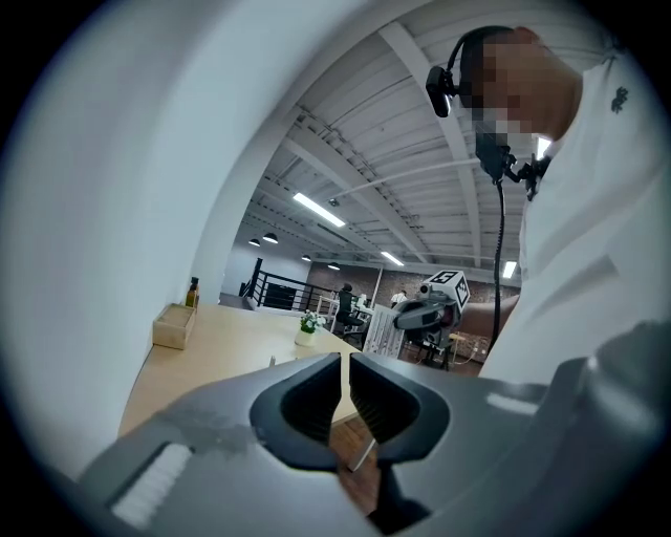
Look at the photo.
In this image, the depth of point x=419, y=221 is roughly 3.14 m.
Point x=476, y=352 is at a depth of 3.10 m.
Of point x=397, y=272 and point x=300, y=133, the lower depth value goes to point x=300, y=133.
